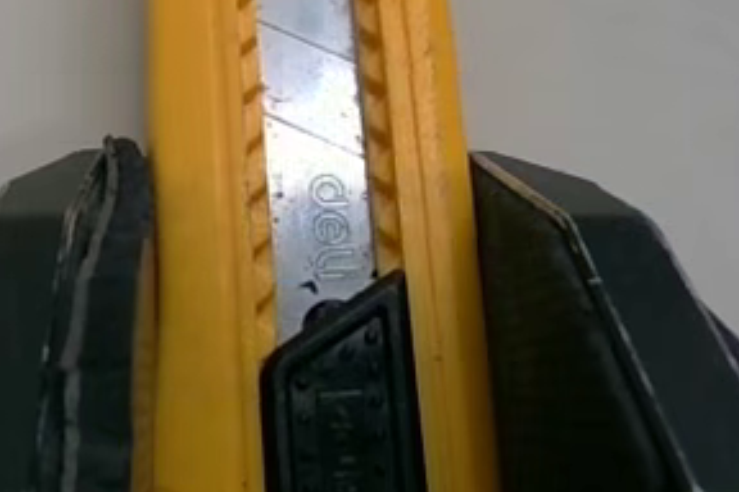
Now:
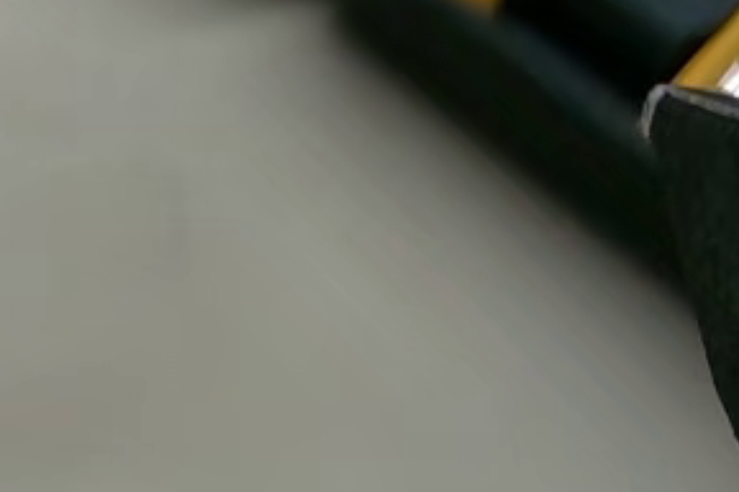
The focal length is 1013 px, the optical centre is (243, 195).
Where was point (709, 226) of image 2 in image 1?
on the gripper
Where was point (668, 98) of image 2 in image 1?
on the gripper
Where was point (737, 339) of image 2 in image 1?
on the gripper
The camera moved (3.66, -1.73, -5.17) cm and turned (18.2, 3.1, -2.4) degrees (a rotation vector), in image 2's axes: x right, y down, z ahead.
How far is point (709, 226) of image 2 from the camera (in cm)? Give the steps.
Match in image 1: it moves with the camera, so can't triangulate
Depth by eye ≈ 8.8 cm
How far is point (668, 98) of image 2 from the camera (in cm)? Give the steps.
Match in image 1: it moves with the camera, so can't triangulate
Depth by eye ≈ 9.6 cm
